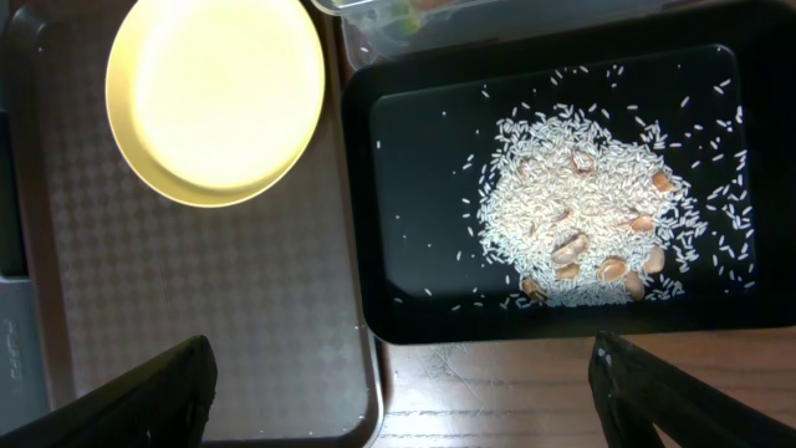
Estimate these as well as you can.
### which direction should the robot hand go, and how much, to face the black tray located at x=748, y=30 straight on
A rough figure will do. Reply in plain English.
I'd say 8 inches to the right and 3 inches up.

### Does the brown serving tray located at x=158, y=271 lie left or right of the jaws? Reply in plain English.
For the brown serving tray located at x=158, y=271, it's left.

### Estimate how much forward motion is left before the fingertips come level with the brown serving tray located at x=158, y=271. A rough figure will do. Reply in plain English.
Around 9 inches to go.

